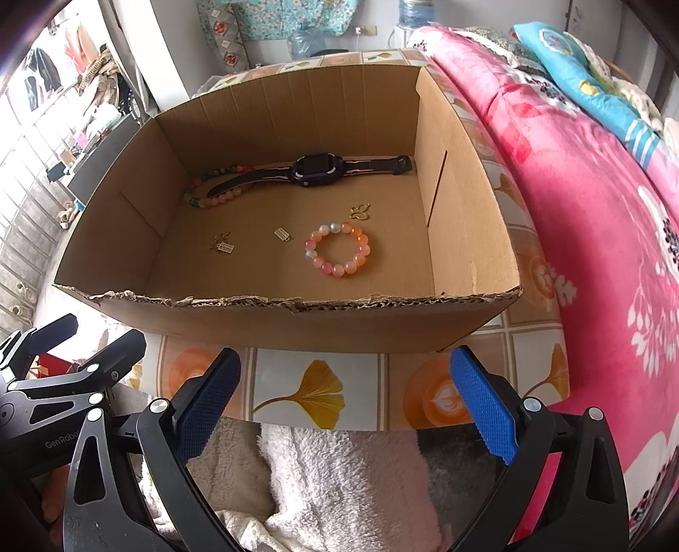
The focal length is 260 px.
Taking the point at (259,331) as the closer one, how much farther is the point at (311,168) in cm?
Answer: 12
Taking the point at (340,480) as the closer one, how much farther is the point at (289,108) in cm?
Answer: 7
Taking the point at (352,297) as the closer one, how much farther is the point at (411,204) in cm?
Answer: 3
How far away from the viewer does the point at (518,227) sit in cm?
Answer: 21
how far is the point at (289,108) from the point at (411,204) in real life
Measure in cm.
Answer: 16
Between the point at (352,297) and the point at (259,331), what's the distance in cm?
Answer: 9
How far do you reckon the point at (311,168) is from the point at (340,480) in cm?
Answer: 28
